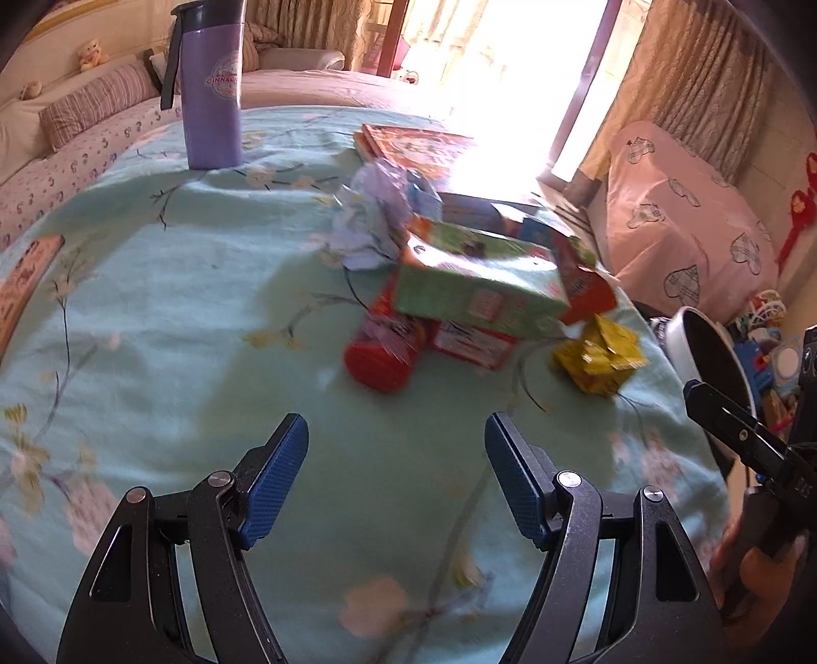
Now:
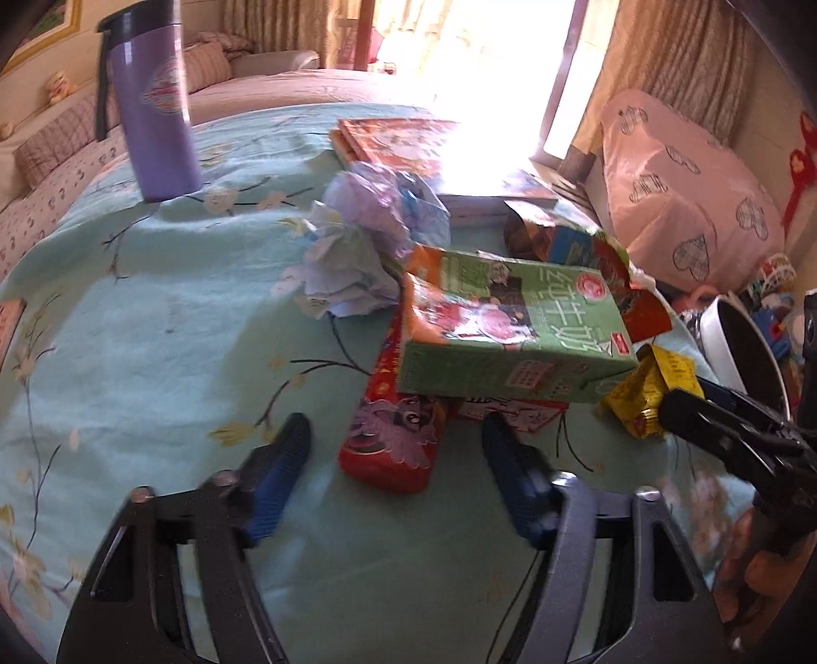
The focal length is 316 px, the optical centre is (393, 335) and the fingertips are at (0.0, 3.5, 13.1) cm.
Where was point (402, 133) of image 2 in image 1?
[415, 141]
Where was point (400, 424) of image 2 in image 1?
[392, 331]
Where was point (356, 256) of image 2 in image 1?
[370, 226]
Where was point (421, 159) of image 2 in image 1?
[428, 164]
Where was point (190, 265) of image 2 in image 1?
[233, 221]
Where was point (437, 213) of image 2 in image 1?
[433, 201]
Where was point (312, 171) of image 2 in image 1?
[338, 164]
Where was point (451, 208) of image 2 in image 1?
[446, 202]
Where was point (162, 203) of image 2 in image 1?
[208, 171]
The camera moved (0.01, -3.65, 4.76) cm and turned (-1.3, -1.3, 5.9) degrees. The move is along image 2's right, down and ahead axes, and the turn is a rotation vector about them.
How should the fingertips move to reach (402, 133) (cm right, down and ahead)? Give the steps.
Match in image 1: (415, 141)
Lens distortion: too large to triangulate
Depth by eye: about 26.1 cm
Right of the camera: about 0.9 cm
Down from the camera: about -19.6 cm
Offset = (right, down, depth) - fingertips = (0.9, -19.6, 26.1) - (0.0, 3.5, 13.1) = (0.9, -23.1, 13.0) cm
Between the fingers? no
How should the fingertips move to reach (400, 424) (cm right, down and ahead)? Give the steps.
Match in image 1: (392, 331)
Lens distortion: small
With the camera's turn undone = (392, 331) rotated by (1.3, 1.3, -5.9) degrees = (398, 324)
Parallax in y = 324 - 424 = -100 px
Pixels from centre = 324 - 335 = -11 px
Depth = (focal length * move down - pixels from centre * move ahead) / parallax = (316 * (-3.65) - (-11) * 4.76) / (-100) = (-1153.4 - (-52.36)) / (-100) = -1101.04 / (-100) = 11.0 cm
Right of the camera = (x - centre x) * depth / focal length = (400 - 393) * 11.0 / 316 = 0.2 cm
Down from the camera = (y - centre y) * depth / focal length = (424 - 335) * 11.0 / 316 = 3.1 cm
Offset = (right, down, depth) - fingertips = (0.2, 3.1, 11.0) - (0.0, 3.5, 13.1) = (0.2, -0.4, -2.1) cm
Between the fingers? yes
